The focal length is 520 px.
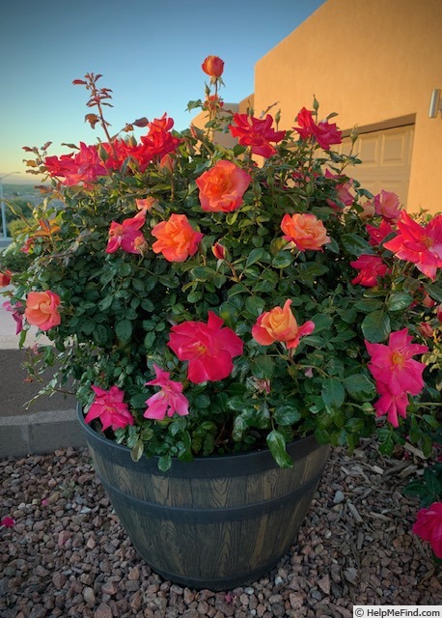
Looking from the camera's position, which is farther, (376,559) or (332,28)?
(332,28)

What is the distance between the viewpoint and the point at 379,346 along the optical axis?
1.15 metres

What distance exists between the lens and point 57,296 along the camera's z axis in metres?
1.24

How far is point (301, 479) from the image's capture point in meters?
1.47

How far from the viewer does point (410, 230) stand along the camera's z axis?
113 centimetres

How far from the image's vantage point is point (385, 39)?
17.3ft

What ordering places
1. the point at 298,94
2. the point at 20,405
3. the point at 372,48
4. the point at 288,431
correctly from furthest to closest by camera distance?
the point at 298,94 → the point at 372,48 → the point at 20,405 → the point at 288,431

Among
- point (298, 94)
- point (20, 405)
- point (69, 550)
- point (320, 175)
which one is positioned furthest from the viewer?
point (298, 94)

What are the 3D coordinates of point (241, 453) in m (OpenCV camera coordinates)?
(0.05, 0.38, 1.36)

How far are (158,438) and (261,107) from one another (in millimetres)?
9110

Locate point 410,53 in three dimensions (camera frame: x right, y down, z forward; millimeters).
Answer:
(1759, -2368, 4852)

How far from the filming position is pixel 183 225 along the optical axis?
118 centimetres

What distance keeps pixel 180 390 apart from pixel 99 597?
889 millimetres

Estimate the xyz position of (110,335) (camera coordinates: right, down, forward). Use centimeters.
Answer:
(-30, 7, 142)

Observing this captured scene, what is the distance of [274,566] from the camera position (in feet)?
5.61

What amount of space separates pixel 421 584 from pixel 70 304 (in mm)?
1409

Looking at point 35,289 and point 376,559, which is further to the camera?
point 376,559

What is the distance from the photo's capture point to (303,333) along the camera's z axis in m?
1.07

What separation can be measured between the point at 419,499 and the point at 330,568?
547mm

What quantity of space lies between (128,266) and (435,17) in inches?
175

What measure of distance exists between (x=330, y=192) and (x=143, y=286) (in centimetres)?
61

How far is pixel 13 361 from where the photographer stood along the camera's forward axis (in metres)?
2.78

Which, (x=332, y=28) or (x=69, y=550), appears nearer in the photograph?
(x=69, y=550)
